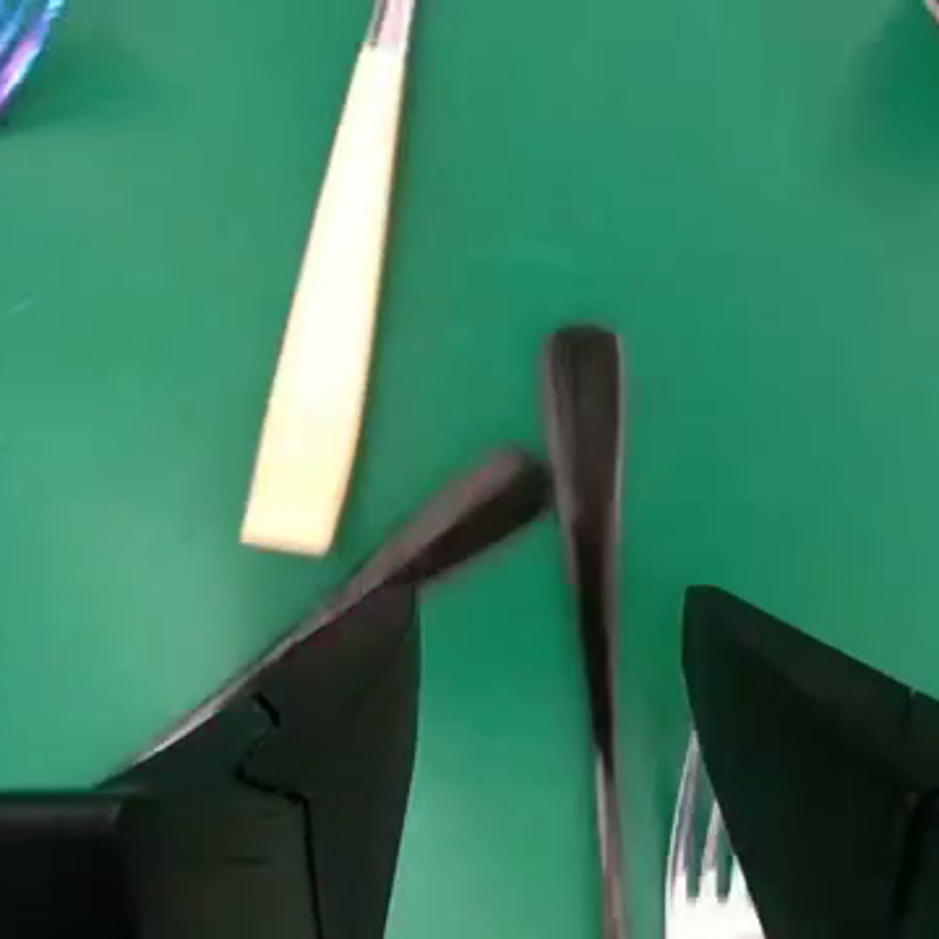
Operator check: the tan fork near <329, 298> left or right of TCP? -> Hmm, left.
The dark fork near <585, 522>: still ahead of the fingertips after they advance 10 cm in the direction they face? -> no
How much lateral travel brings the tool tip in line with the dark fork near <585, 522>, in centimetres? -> My estimate is 1.3 cm to the right.
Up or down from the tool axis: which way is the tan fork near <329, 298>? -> Move up.
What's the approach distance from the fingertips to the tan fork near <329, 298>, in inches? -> Still 3.2 in.
